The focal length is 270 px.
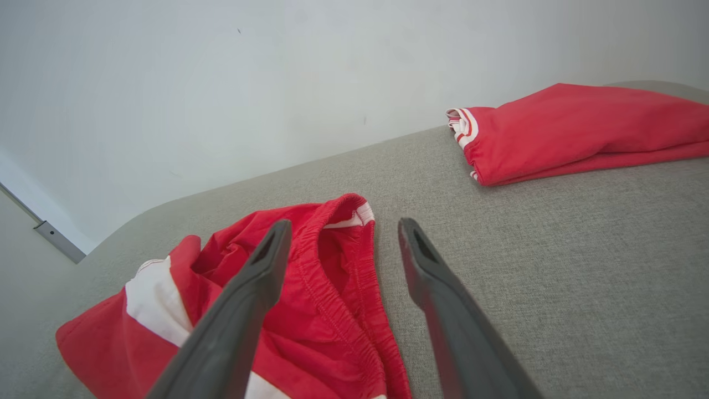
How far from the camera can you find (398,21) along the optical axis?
46.1 cm

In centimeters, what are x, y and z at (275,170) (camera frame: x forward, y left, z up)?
(67.0, 19.2, 6.9)

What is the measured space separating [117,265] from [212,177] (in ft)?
1.199

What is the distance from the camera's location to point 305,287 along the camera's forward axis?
0.575 ft

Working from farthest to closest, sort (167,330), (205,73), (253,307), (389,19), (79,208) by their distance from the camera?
(79,208) > (205,73) > (389,19) > (167,330) > (253,307)

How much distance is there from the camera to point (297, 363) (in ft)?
0.505

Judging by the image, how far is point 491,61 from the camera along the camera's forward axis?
1.549ft

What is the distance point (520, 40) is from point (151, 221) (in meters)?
0.725

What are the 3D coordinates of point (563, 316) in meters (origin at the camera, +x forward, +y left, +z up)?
(0.147, -0.117, -0.066)

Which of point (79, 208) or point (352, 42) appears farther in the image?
point (79, 208)

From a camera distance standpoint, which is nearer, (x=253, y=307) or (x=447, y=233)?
(x=253, y=307)

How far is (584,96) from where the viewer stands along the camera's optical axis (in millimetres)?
278

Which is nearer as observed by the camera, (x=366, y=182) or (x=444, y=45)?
(x=366, y=182)

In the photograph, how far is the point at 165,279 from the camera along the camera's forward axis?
0.626ft

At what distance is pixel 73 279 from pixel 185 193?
14.32 inches

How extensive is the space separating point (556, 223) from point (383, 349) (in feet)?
0.491

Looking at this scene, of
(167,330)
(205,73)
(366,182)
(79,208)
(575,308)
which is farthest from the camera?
(79,208)

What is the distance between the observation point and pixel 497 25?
0.442 metres

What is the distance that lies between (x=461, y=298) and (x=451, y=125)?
1.002ft

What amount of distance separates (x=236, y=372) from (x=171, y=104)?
72.8 centimetres

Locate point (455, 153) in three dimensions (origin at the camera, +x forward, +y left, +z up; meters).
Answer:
(0.310, -0.116, 0.051)

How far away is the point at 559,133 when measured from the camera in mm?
231

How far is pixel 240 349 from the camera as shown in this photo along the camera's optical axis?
6.3 cm
